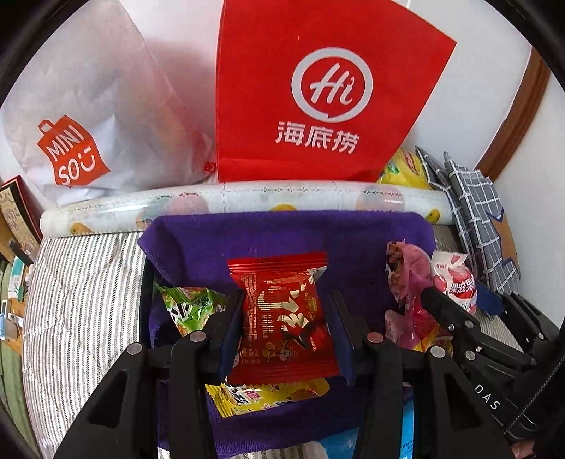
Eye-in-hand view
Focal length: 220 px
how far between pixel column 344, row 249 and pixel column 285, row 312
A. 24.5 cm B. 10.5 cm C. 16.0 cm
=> C. 16.0 cm
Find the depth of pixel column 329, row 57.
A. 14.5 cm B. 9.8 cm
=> A. 14.5 cm
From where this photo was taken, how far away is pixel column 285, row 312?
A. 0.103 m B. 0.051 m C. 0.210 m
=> A. 0.103 m
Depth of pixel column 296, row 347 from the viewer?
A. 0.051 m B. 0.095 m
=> B. 0.095 m
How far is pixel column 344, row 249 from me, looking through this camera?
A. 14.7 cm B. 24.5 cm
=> B. 24.5 cm
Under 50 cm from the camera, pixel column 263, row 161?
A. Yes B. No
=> A. Yes
